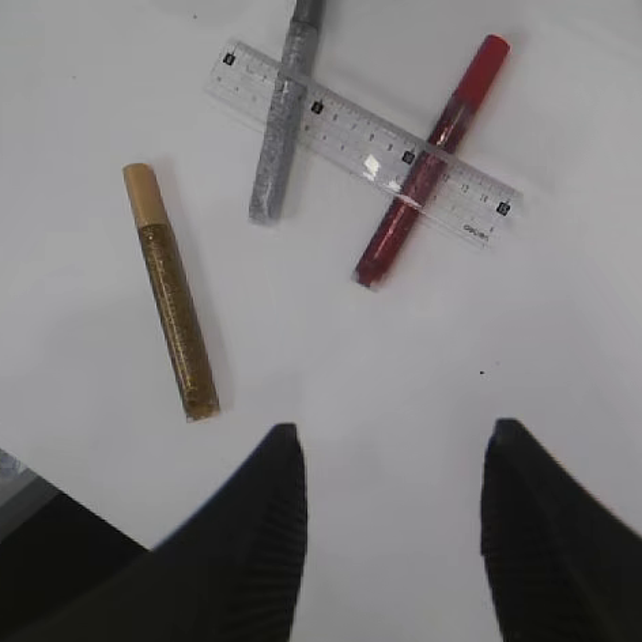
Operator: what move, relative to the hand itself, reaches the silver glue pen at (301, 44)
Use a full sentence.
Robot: The TCP reaches the silver glue pen at (301, 44) after a tool-frame translation of 37 mm left, 53 mm up and 244 mm forward.
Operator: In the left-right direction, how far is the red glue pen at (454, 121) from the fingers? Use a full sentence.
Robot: Laterally, the red glue pen at (454, 121) lies away from the gripper tips by 34 mm right.
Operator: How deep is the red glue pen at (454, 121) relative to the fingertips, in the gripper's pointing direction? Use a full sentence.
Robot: The approach depth from the fingertips to the red glue pen at (454, 121) is about 214 mm.
